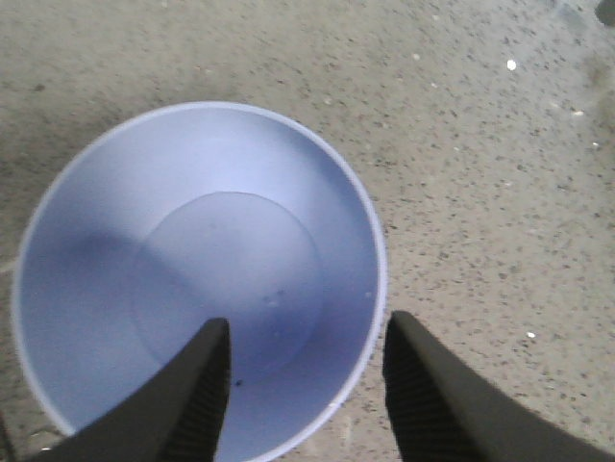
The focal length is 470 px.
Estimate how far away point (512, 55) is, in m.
0.29
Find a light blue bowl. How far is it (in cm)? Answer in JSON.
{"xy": [204, 211], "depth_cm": 25.6}
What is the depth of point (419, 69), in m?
0.29
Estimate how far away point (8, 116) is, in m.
0.29
